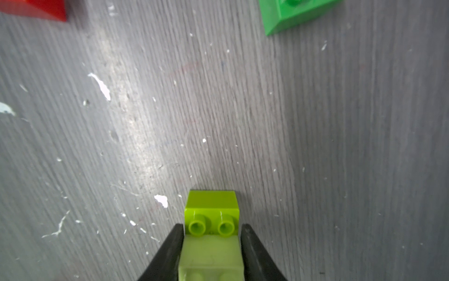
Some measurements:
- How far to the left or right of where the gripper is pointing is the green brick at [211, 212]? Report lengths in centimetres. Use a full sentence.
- Taken left-right from the claw, the green brick at [211, 212] is located 0.5 cm to the left.
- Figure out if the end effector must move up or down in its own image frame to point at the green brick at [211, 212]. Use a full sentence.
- Per the wrist feed, pointing the jaws at the green brick at [211, 212] needs a move up.
